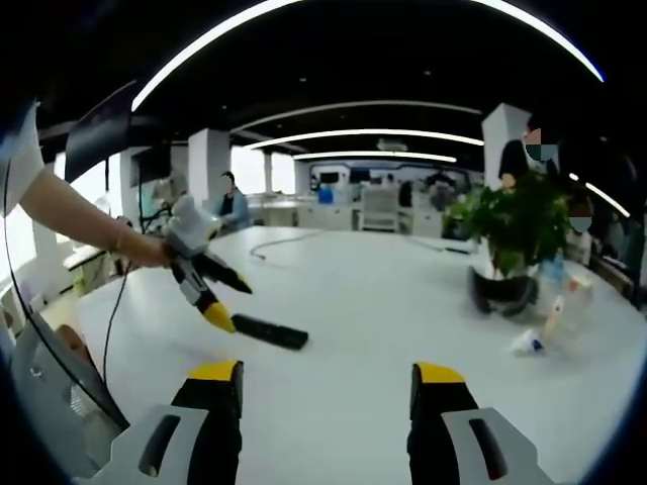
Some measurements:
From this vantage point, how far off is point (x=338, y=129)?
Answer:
Around 4270 millimeters.
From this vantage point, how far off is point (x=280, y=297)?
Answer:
Around 470 millimeters.
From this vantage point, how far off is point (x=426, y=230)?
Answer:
Around 2379 millimeters.
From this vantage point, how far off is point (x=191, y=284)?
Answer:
Around 262 millimeters.
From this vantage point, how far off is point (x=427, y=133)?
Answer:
Around 3680 millimeters.
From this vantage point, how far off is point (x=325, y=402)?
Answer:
Around 215 millimeters.
